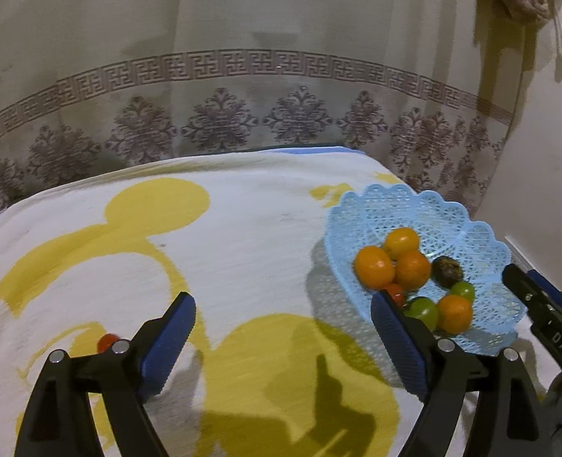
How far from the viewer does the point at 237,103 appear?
0.41 m

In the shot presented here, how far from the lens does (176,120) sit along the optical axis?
39.7 centimetres

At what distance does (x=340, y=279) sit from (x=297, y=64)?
0.41 meters

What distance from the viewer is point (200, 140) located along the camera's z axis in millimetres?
438

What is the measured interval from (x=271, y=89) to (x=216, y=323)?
0.41 meters

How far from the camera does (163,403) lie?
13.8 cm

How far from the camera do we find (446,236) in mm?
259

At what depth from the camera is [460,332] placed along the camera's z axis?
0.17m

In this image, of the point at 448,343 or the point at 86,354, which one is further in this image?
the point at 86,354

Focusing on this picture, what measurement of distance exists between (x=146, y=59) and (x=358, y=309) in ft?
1.49

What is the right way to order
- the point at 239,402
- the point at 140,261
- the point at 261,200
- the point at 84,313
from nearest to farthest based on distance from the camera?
the point at 239,402 < the point at 84,313 < the point at 140,261 < the point at 261,200

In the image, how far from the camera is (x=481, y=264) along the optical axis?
218 mm

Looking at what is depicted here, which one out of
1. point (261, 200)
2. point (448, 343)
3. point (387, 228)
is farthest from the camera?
point (261, 200)

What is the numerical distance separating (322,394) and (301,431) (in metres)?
0.03

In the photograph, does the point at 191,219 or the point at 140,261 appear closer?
the point at 140,261

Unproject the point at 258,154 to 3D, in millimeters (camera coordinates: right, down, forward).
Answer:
(-35, -117, 385)

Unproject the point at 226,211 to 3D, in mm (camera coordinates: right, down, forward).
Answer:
(-67, -21, 305)

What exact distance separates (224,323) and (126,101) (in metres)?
0.39

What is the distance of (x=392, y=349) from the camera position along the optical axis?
88 mm

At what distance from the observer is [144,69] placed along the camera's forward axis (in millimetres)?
315

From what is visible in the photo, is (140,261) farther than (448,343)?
Yes

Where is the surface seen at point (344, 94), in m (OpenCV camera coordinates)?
(0.132, -0.277, 0.461)

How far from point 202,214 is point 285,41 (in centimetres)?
33.8
